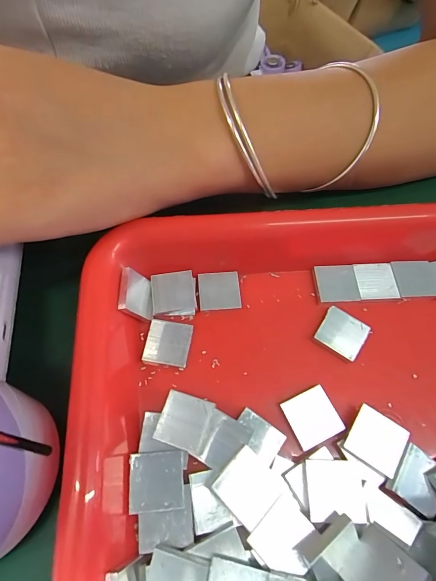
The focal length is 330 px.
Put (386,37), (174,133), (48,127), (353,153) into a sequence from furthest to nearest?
(386,37) > (353,153) > (174,133) > (48,127)

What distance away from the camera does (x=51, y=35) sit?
17.8cm

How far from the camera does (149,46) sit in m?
0.186

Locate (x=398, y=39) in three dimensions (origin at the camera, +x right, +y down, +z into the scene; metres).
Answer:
(0.579, -0.806, 1.058)

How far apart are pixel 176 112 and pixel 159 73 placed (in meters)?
0.084

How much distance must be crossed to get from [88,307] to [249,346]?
0.074m

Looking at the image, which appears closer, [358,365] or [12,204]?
[12,204]

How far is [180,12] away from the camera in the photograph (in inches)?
6.81

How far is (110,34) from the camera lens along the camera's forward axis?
179 mm

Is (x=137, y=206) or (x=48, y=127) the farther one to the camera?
(x=137, y=206)

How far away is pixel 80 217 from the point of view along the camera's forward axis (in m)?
0.135

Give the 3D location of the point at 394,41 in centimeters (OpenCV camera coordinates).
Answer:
(57.4, -80.9, 107.0)

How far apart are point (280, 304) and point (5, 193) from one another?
125 mm

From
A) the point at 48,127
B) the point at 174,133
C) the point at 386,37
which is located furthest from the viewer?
the point at 386,37

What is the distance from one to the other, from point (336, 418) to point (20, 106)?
16.9 centimetres

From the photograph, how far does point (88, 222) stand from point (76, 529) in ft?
0.362

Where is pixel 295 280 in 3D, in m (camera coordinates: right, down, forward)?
(0.040, -0.005, 0.170)

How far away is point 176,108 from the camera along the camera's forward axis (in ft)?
0.472

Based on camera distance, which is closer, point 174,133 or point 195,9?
point 174,133

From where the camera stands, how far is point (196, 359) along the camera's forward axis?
0.499ft

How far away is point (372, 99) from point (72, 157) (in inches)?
5.41

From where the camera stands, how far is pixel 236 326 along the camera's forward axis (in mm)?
161

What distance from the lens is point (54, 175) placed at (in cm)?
12.2
